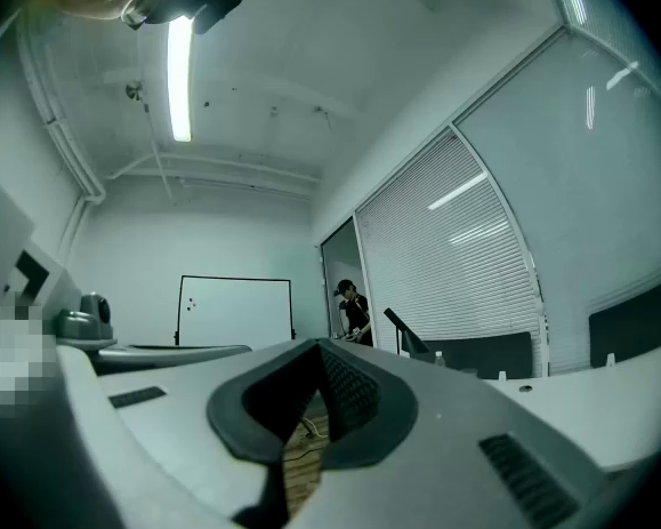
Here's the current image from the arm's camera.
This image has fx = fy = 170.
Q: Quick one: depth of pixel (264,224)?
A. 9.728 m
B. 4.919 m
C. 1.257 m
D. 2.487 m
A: D
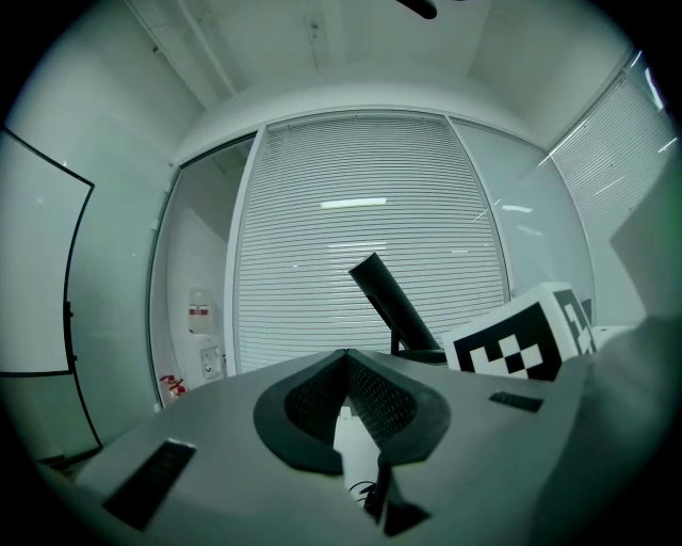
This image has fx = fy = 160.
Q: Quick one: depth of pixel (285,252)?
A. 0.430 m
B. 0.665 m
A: B
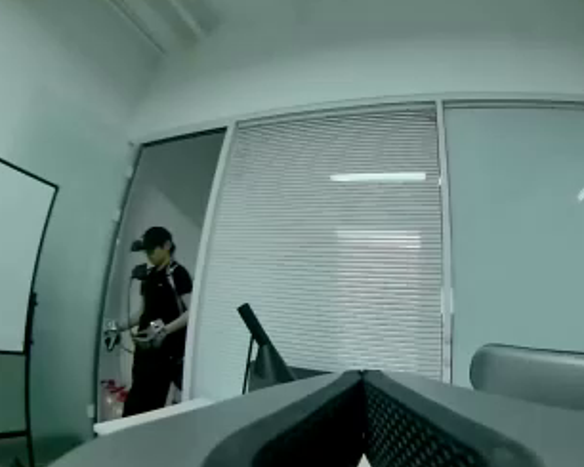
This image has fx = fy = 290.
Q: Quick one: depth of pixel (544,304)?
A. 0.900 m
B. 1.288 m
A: A
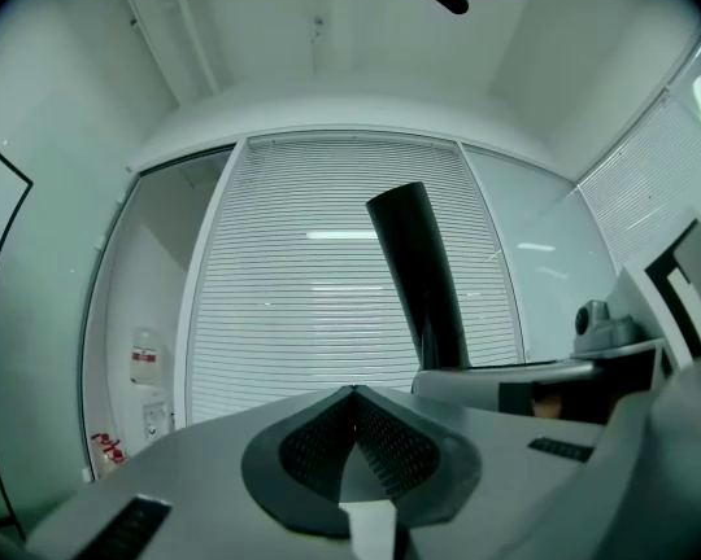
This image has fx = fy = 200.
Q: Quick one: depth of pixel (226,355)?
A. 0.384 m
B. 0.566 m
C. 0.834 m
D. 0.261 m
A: B
